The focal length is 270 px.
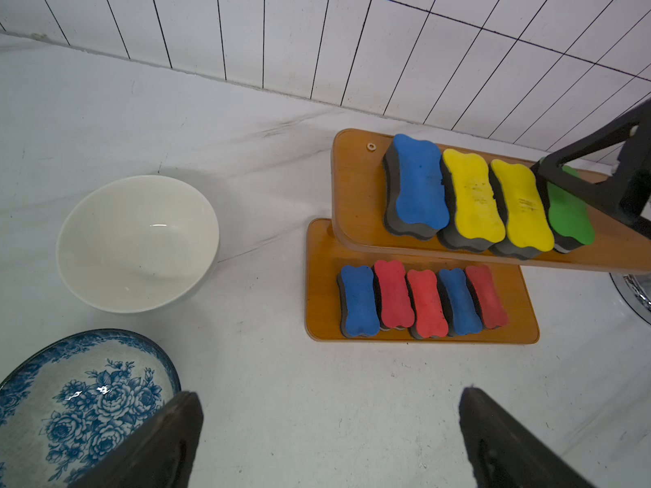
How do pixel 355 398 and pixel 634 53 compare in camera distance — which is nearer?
pixel 355 398

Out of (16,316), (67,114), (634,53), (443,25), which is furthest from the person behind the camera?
(634,53)

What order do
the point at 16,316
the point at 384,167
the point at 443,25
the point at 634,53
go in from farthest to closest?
the point at 634,53 > the point at 443,25 > the point at 16,316 > the point at 384,167

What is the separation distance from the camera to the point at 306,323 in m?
0.28

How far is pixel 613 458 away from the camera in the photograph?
31.0 centimetres

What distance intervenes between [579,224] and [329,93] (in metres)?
0.37

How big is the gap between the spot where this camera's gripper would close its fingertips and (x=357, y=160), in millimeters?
157

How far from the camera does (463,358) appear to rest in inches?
12.38

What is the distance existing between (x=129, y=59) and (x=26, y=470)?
0.45 meters

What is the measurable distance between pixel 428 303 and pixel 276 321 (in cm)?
16.3

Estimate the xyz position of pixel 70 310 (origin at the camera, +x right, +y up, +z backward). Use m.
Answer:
(-0.231, -0.057, -0.245)

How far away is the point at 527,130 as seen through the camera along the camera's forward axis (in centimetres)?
51.0

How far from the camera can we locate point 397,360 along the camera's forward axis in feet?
0.97

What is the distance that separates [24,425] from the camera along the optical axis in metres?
0.19

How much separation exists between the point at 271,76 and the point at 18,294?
381 millimetres

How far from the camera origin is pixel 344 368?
0.28 meters

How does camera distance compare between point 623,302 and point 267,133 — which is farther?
point 623,302

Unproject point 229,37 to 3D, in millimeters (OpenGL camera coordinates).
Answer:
(-129, 260, -368)

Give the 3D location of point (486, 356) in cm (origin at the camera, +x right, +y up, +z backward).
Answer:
(18.8, -12.3, -32.2)

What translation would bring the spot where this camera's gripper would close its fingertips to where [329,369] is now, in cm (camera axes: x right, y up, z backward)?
(0.6, -6.8, -18.2)

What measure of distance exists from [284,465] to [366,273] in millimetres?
181

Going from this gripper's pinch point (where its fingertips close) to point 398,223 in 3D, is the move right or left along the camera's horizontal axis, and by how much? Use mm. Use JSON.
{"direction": "right", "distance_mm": 48}

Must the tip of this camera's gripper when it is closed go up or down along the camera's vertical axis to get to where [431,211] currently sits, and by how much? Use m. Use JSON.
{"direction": "up", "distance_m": 0.070}

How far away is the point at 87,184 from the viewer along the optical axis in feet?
0.96

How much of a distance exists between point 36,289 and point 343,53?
0.43 meters

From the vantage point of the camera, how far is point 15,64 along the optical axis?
0.33m
